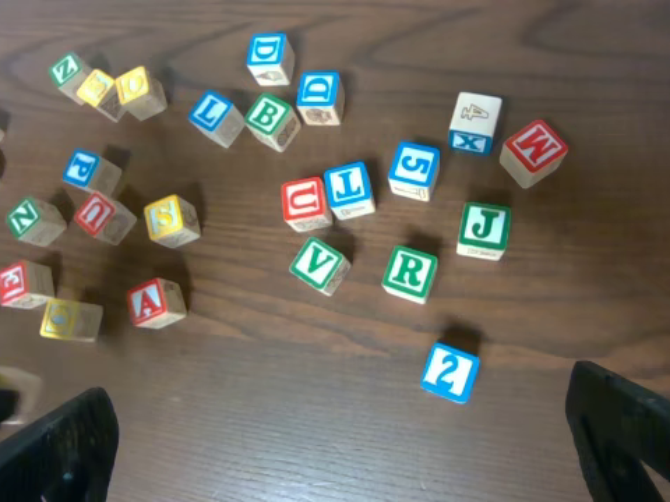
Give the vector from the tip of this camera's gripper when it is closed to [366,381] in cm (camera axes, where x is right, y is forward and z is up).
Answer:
(2.4, 22.6, -5.8)

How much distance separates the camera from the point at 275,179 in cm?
37.4

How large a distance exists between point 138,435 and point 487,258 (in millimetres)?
296

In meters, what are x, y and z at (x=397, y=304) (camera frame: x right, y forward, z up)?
(0.045, 0.329, -0.039)

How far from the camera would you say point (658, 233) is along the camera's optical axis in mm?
303

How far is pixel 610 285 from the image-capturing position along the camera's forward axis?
302mm

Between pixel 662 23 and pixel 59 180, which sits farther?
pixel 59 180

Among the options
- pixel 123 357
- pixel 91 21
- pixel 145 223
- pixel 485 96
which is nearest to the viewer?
pixel 485 96

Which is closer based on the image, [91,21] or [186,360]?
[186,360]

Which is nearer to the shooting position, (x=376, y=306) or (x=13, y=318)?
(x=376, y=306)

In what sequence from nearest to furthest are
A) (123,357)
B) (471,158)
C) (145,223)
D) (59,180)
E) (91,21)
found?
(471,158)
(123,357)
(145,223)
(59,180)
(91,21)

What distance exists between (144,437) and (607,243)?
14.45 inches

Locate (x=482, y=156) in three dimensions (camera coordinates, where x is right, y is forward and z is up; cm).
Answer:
(11.0, 34.1, 7.1)

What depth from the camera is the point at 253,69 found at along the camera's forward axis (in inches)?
14.67

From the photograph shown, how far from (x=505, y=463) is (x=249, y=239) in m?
0.243

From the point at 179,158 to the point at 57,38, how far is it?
0.223 meters

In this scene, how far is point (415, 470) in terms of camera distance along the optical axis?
30.1 centimetres

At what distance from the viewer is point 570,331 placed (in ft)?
0.987

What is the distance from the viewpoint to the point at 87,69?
420 mm

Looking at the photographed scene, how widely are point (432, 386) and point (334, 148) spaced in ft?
0.651

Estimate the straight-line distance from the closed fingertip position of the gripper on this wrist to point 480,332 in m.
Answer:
0.241

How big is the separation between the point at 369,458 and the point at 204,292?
0.177 m

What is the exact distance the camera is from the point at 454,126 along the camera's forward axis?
1.047 ft

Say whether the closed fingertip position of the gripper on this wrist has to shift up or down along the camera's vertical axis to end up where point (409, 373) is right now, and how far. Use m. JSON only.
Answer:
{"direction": "down", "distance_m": 0.051}

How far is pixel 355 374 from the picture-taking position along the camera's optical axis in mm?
324

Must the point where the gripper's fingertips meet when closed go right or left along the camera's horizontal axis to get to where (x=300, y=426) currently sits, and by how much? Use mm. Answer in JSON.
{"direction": "left", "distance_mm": 22}

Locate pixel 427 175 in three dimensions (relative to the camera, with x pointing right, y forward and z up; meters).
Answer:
(0.064, 0.315, 0.053)
